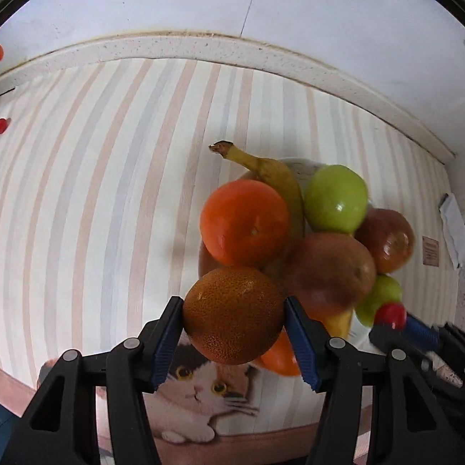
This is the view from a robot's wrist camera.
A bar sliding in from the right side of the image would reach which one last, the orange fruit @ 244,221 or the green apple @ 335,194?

The orange fruit

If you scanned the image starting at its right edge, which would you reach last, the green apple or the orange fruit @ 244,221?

The orange fruit

